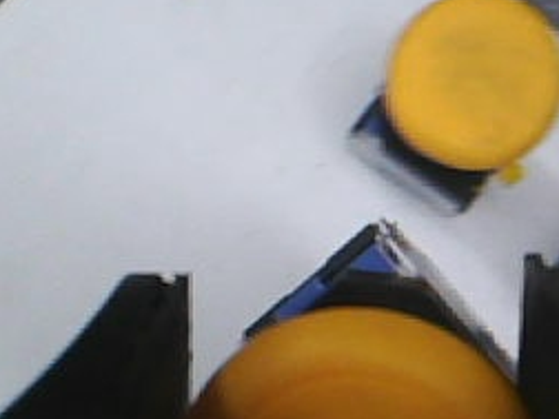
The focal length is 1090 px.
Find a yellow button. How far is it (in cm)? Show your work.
Location: (475, 76)
Edge pixels: (399, 41), (554, 118)
Apparent size = sqrt((554 - 399)^2 + (118 - 41)^2) = 173 px
Actual size: about 3.5 cm
Distance = focal length * actual size / apparent size = 1090 * 3.5 / 173 = 22.1 cm
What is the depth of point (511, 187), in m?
0.295
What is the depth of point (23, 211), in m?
0.287
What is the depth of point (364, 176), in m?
0.294
